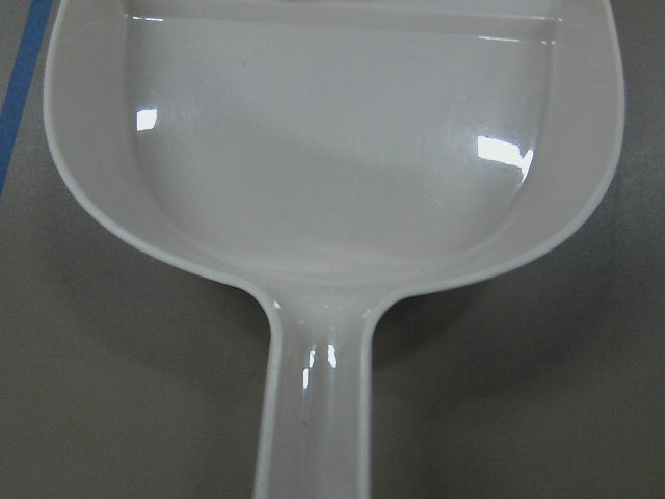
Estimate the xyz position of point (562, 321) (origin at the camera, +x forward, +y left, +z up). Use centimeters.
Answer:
(21.1, -10.0, -3.0)

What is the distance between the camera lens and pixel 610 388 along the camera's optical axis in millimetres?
205

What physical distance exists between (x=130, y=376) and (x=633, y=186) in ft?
0.788

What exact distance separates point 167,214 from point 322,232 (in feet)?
0.226

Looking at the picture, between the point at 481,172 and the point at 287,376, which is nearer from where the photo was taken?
the point at 287,376

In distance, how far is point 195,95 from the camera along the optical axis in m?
0.227

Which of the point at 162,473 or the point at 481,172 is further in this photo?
the point at 481,172

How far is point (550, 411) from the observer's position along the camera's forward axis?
203 millimetres

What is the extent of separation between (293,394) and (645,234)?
17.5 cm

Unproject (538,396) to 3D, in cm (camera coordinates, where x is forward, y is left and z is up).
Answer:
(20.4, -8.7, -6.1)

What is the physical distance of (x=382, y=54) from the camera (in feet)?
0.763

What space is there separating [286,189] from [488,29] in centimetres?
12.8

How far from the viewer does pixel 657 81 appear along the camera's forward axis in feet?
0.770

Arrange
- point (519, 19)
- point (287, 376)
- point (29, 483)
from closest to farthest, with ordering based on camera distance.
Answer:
point (287, 376), point (29, 483), point (519, 19)

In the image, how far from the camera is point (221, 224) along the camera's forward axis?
0.215 meters

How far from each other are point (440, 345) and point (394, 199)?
67 millimetres

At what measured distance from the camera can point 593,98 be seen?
0.688 ft

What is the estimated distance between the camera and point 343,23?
0.774ft

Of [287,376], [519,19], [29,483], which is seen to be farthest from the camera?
[519,19]

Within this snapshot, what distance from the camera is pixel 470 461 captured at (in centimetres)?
19.9

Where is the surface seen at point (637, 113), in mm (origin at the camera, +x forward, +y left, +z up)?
(231, -146, 66)

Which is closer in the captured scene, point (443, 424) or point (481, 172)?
point (443, 424)
